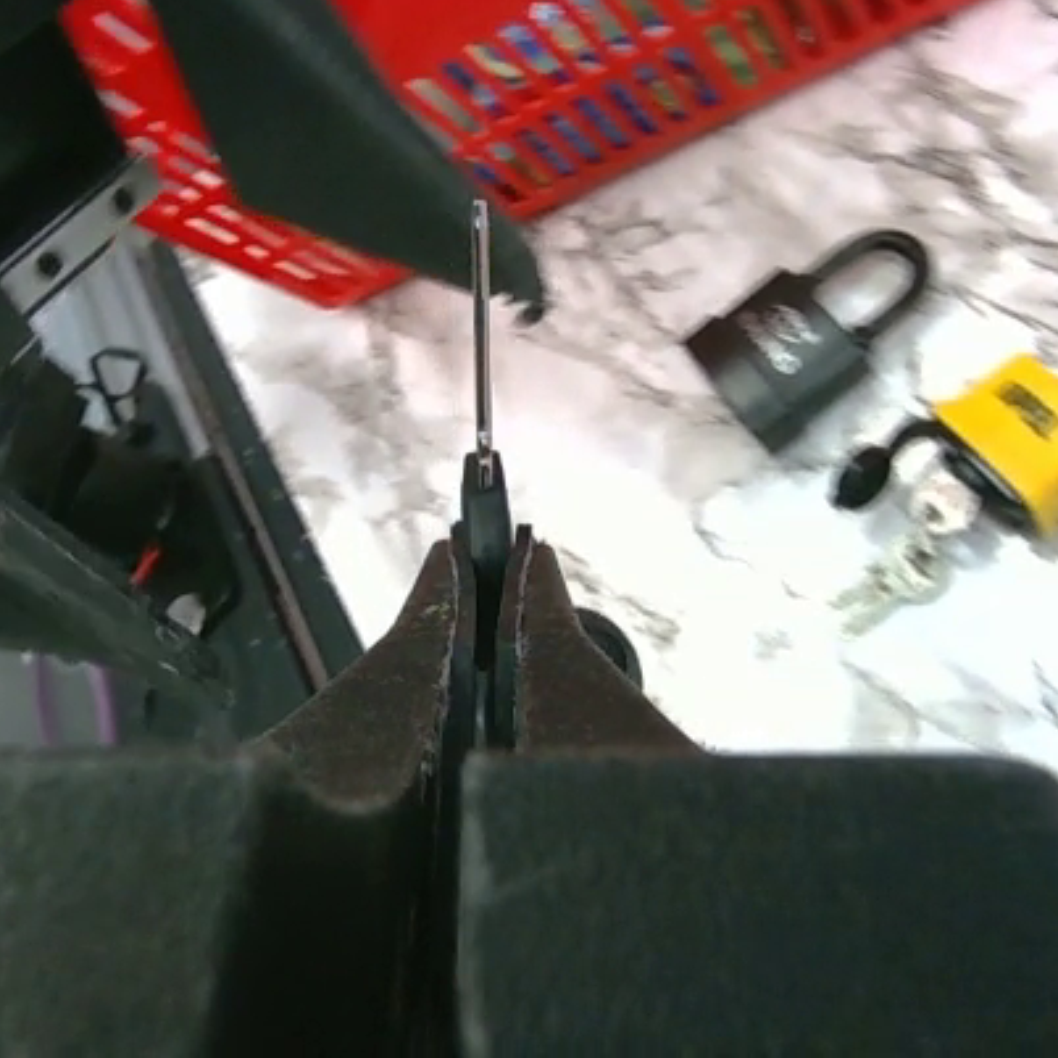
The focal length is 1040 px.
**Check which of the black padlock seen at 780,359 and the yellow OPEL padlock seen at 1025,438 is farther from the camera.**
black padlock

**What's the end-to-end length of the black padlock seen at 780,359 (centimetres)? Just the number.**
9

